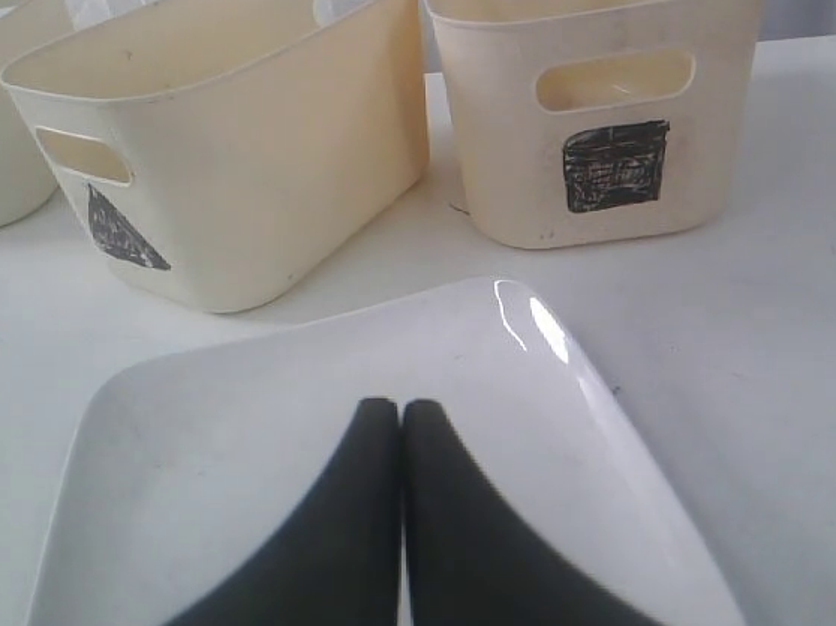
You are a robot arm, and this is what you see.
(1) If we only count the gripper's forward direction, how far is the white square plate at (216, 435) from the fingertips? I need it in cm.
Solution: approx. 21.6 cm
(2) Sideways, where's the white square plate at (216, 435) compared to the fingertips? I need it in cm.
Solution: 8.7 cm to the left
